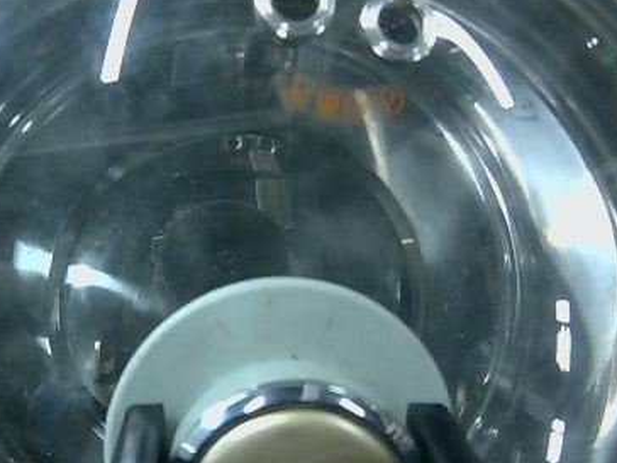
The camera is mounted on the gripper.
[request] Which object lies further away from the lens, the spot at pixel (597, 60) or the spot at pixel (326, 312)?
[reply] The spot at pixel (597, 60), I'd say.
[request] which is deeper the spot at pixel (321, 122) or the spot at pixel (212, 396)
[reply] The more distant is the spot at pixel (321, 122).
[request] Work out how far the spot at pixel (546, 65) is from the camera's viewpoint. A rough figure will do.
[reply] 7 in or so.
